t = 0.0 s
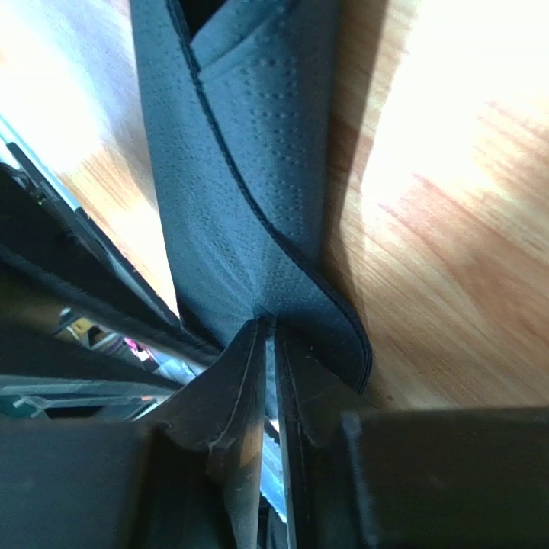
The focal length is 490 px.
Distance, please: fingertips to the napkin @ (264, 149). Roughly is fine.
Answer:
8 cm.
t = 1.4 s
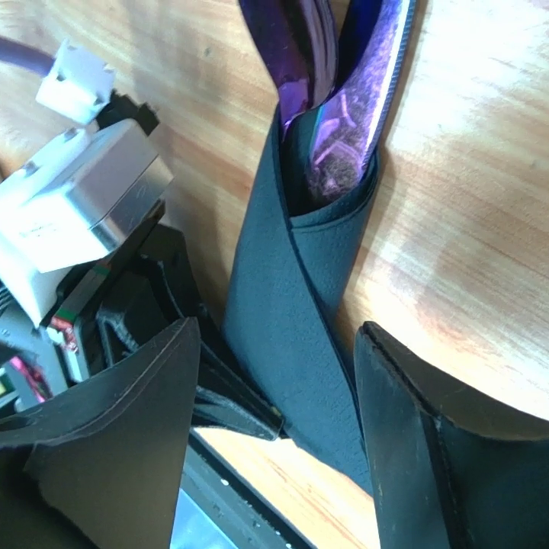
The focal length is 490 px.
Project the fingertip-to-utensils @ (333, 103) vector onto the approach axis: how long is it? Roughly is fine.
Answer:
4 cm.
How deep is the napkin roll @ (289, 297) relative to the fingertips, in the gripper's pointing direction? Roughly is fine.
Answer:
3 cm.
